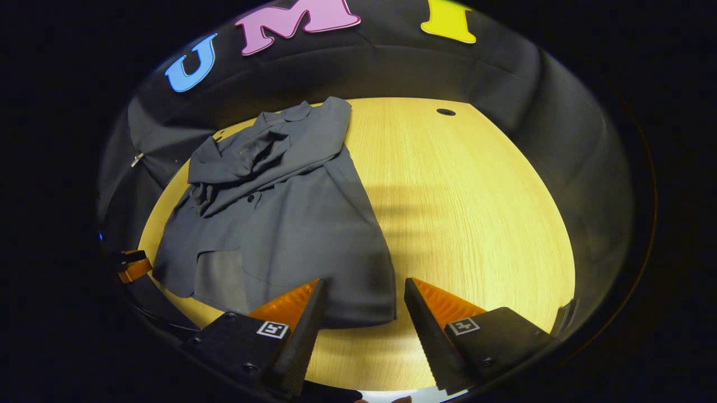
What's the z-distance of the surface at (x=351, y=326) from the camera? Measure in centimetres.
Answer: About 12.8 cm
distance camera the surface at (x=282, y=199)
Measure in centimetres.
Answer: About 23.2 cm
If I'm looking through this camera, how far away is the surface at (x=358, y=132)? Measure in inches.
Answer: About 13.3 in
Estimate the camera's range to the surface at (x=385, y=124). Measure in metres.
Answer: About 0.354 m
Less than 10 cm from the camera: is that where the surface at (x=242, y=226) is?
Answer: No
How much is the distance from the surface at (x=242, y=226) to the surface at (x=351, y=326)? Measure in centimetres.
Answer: About 20.1 cm
